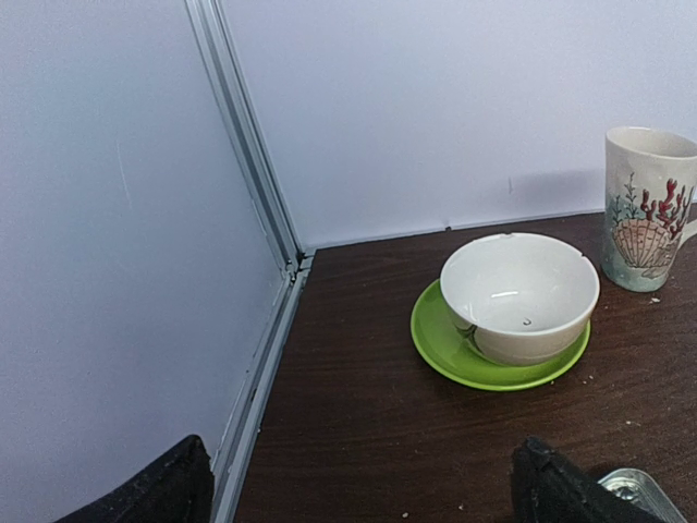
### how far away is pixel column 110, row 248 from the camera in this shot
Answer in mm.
about 219 millimeters

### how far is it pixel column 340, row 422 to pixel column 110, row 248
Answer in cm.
about 21.1 centimeters

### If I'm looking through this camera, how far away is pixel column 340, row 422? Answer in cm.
about 26.0 centimeters

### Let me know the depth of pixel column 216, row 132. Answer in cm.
about 38.1 centimeters

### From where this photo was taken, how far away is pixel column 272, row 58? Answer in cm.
about 38.6 centimeters

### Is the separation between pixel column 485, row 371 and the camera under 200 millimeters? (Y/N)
N

